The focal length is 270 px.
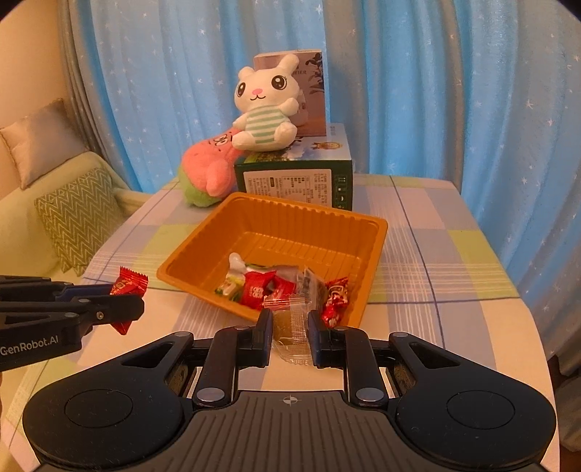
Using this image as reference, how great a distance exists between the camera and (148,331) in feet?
1.145

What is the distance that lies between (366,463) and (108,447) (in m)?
0.049

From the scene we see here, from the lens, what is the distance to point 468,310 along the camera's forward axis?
1.049 ft

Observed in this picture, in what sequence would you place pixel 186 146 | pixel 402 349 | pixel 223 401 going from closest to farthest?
pixel 223 401 → pixel 402 349 → pixel 186 146

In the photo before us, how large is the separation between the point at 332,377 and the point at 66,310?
10.68 inches

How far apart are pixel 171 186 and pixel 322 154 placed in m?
0.482

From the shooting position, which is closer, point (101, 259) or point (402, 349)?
point (402, 349)

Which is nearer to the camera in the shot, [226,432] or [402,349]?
[226,432]

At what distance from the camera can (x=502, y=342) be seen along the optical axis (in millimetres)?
270

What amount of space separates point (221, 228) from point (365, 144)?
439 millimetres

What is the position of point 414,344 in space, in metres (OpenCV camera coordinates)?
(0.042, 0.032, 0.081)

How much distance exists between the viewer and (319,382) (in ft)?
0.924

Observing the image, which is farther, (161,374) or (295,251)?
(295,251)

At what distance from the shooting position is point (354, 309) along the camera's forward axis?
0.919 ft

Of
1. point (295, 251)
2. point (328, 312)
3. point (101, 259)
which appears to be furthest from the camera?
point (101, 259)

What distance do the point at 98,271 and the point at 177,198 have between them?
277 millimetres

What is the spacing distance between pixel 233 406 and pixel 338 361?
0.049 meters

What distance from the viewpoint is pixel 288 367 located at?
0.985 feet

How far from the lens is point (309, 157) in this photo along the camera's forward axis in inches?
17.08

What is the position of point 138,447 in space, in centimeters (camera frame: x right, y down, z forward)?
(-2.9, 3.7, 3.5)

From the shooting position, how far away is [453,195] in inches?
21.85

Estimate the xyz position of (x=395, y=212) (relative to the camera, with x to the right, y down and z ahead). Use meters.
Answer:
(0.211, -0.078, 0.516)

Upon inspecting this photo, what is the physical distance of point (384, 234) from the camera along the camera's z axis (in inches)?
13.99
